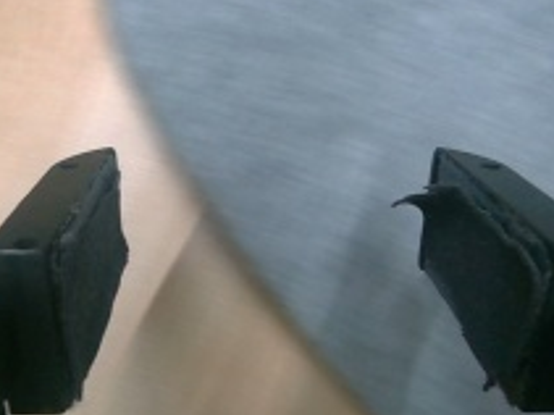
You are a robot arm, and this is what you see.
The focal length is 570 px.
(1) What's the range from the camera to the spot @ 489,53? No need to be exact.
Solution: ~14 cm
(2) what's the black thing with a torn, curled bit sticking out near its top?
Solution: that's the gripper's right finger, with its padding coming loose.
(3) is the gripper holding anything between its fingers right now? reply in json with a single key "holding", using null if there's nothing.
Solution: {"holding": null}
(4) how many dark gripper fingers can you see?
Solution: there are two dark gripper fingers in view.
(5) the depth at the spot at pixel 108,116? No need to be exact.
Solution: ~13 cm
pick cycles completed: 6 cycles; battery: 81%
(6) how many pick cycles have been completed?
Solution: 6 pick cycles have been completed.
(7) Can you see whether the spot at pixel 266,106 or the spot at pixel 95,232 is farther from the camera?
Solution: the spot at pixel 266,106
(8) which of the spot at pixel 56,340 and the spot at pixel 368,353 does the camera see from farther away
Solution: the spot at pixel 368,353
